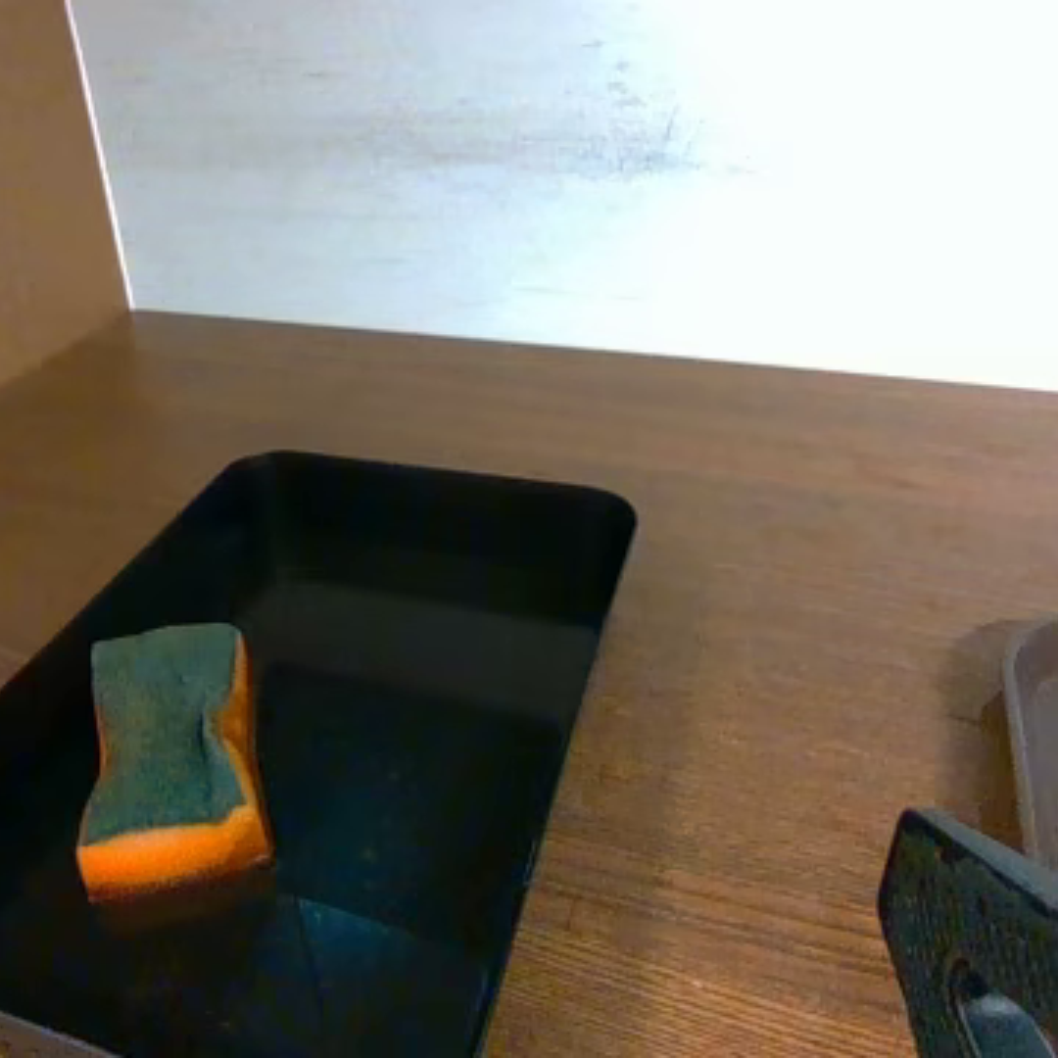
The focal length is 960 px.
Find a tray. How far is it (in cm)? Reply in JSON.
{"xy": [407, 583], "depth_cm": 42.6}
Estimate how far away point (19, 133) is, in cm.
64.0
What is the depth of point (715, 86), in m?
0.534
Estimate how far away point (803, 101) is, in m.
0.521
